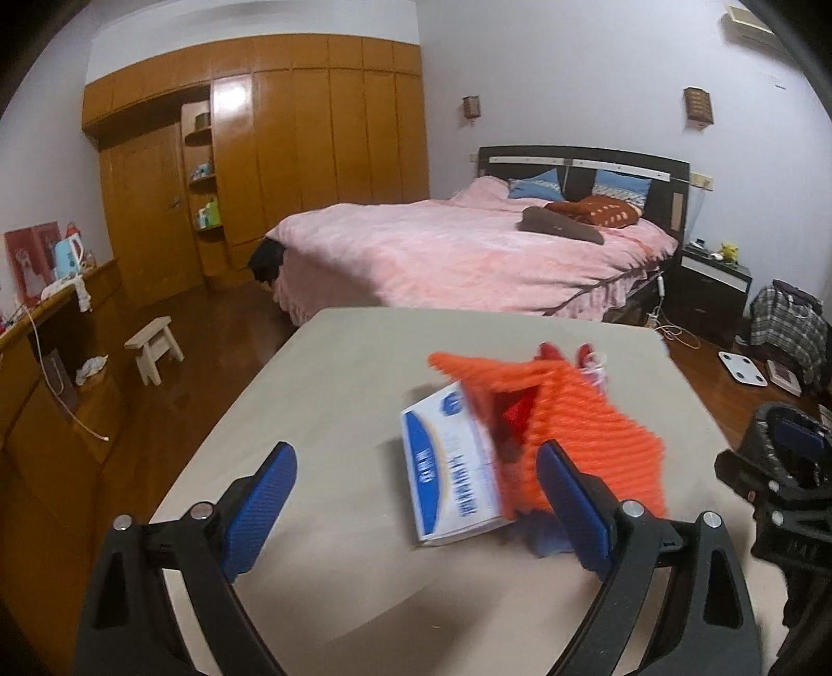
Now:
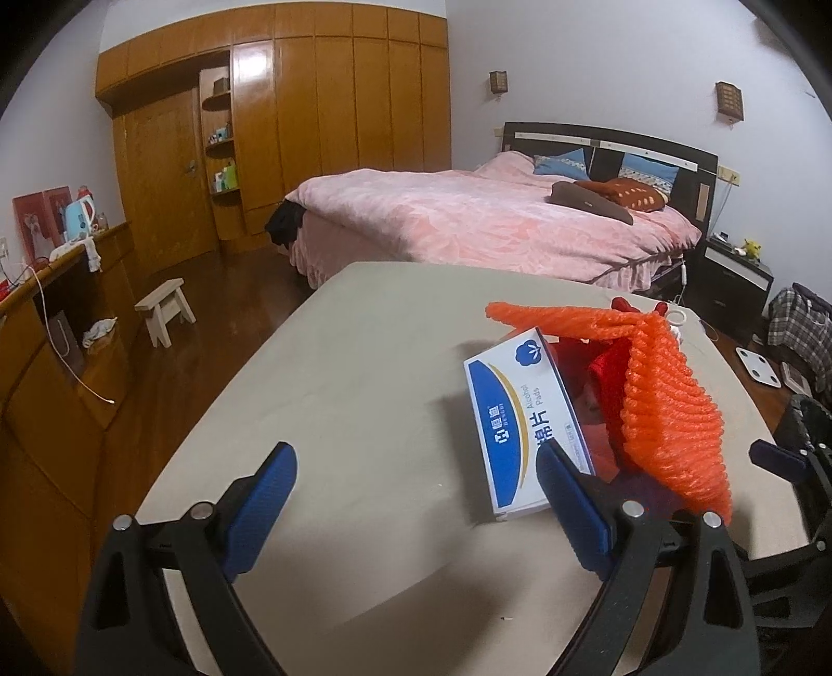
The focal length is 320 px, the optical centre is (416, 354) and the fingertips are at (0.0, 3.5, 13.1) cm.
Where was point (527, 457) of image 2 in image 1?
[445, 494]
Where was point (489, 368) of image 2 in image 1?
[419, 417]
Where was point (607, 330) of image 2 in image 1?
[515, 383]
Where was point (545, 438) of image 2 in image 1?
[461, 478]
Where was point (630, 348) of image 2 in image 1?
[535, 397]
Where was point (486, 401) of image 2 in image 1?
[416, 446]
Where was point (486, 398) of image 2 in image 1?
[417, 443]
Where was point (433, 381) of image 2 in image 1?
[389, 422]
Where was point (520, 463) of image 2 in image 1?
[439, 499]
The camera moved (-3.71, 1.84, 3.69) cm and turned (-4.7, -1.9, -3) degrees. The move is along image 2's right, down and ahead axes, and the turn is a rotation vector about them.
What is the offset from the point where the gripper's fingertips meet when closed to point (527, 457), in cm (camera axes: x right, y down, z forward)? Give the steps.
Match in image 1: (445, 494)
Lens distortion: too large to triangulate
Estimated depth ≈ 15.3 cm
Right of the camera ≈ 5.8 cm
Down from the camera ≈ 5.4 cm
From the fingertips = (right, down, depth) − fingertips = (5.8, 5.4, 15.3) − (0.0, 3.5, 13.1) = (5.8, 1.9, 2.2) cm
Between the fingers? no
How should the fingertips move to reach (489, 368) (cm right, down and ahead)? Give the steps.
Match in image 1: (419, 417)
Lens distortion: small
Corrected for the turn = (419, 417) rotated by (4.7, 1.9, 3) degrees = (427, 390)
Shift in x = 427 − 489 = -62 px
Pixels from centre = 427 − 416 = 11 px
Depth = (focal length × move right − pixels from centre × move ahead) ÷ shift = (320 × (-3.71) − 11 × 3.69) ÷ (-62) = (-1187.2 − 40.59) ÷ (-62) = -1227.79 ÷ (-62) = 19.8 cm
Right of the camera = (x − centre x) × depth ÷ focal length = (489 − 416) × 19.8 ÷ 320 = 4.5 cm
Down from the camera = (y − centre y) × depth ÷ focal length = (368 − 354) × 19.8 ÷ 320 = 0.9 cm
From the fingertips = (right, down, depth) − fingertips = (4.5, 0.9, 19.8) − (0.0, 3.5, 13.1) = (4.5, -2.6, 6.7) cm
Between the fingers? no
